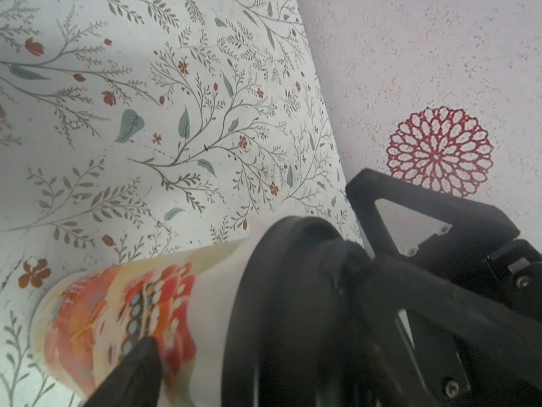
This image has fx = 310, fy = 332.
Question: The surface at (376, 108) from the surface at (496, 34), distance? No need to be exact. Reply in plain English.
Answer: Going straight from the surface at (376, 108) to the surface at (496, 34) covers 21 centimeters.

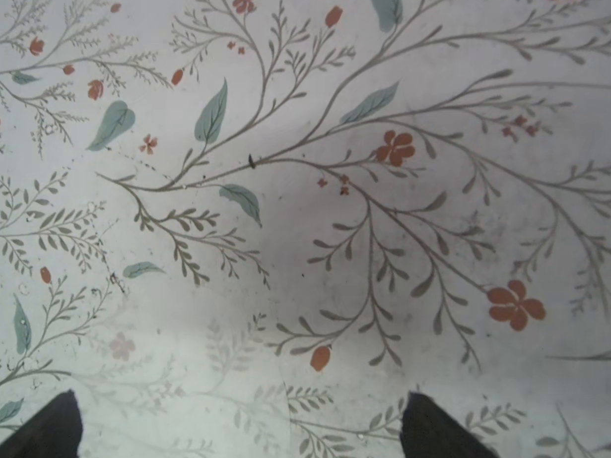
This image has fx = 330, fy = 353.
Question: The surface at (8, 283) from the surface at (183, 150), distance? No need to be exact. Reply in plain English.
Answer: Going straight from the surface at (8, 283) to the surface at (183, 150) covers 13 centimeters.

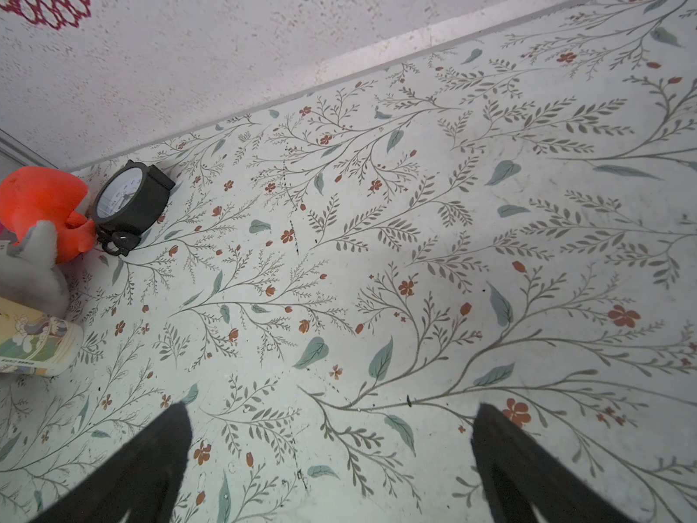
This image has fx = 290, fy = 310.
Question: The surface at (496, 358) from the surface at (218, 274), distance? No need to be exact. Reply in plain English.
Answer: Going straight from the surface at (496, 358) to the surface at (218, 274) covers 29 centimeters.

